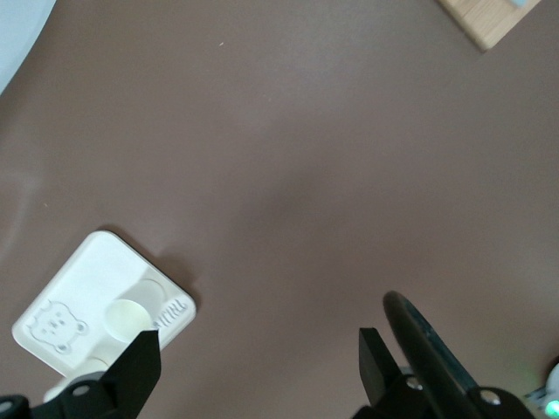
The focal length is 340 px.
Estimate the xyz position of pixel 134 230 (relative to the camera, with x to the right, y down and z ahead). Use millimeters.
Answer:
(-241, 31, 551)

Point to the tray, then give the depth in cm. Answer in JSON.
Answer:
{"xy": [83, 279], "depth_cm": 58.2}

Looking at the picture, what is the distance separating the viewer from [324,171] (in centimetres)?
50.5

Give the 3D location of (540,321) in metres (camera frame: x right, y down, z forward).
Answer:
(0.432, 0.185, 0.559)

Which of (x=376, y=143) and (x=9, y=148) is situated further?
(x=9, y=148)

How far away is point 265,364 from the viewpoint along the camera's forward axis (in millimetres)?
617

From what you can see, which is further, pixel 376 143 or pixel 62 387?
pixel 62 387

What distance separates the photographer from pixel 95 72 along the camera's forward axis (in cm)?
48.1

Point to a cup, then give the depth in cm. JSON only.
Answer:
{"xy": [129, 319], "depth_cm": 53.5}

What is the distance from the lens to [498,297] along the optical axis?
55.0 cm

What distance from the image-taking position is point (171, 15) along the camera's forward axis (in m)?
0.453

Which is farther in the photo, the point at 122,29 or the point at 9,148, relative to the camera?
the point at 9,148

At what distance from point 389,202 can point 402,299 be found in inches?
15.21

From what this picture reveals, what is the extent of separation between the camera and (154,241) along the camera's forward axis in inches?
21.87

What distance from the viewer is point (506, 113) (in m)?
0.466

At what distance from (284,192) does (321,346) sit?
28.8 cm

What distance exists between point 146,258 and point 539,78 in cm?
63.9

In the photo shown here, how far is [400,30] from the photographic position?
0.443 meters

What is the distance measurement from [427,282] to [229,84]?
43.6 centimetres
